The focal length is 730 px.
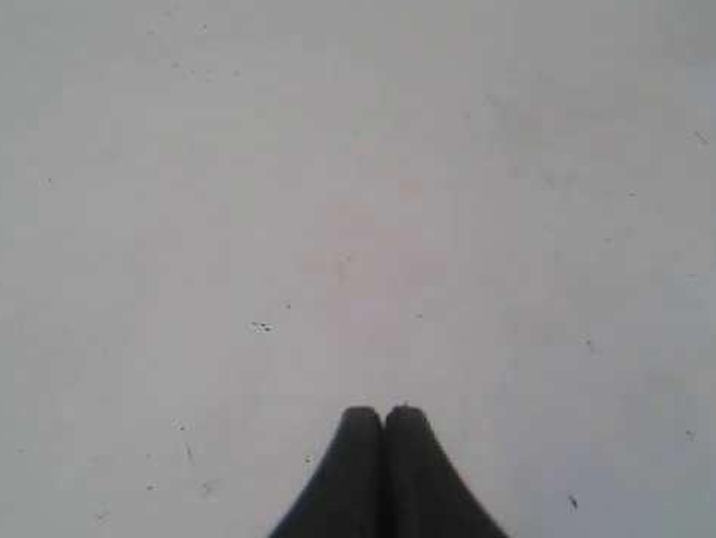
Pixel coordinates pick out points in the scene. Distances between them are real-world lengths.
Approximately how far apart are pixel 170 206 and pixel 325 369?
14.1 cm

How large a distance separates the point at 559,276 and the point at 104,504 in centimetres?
21.9

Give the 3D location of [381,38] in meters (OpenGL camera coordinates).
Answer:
(0.017, 0.170, -0.542)

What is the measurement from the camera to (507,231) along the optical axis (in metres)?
0.375

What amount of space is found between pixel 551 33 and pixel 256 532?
0.426 m

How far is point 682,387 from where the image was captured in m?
0.302

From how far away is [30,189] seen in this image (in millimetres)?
404

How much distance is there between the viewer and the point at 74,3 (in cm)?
58.8

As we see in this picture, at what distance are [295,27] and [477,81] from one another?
15.4 centimetres

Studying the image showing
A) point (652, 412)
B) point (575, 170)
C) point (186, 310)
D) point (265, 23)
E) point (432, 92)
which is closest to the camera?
point (652, 412)

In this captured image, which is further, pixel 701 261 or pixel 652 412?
pixel 701 261

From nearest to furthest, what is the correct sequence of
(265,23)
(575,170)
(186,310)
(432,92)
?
1. (186,310)
2. (575,170)
3. (432,92)
4. (265,23)

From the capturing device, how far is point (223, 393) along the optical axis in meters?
0.302

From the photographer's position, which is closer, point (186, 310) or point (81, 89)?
point (186, 310)

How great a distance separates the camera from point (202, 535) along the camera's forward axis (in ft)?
0.849

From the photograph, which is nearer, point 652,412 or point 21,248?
point 652,412

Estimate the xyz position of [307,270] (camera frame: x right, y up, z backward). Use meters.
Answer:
(-0.024, -0.001, -0.354)

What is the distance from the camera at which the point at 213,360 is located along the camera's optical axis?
1.032 ft

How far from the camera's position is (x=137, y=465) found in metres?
0.279

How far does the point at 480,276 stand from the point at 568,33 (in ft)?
0.907

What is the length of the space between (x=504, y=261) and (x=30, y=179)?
260 millimetres

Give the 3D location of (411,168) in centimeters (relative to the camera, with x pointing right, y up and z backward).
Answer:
(3.0, 5.7, -41.6)

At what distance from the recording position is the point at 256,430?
0.946ft
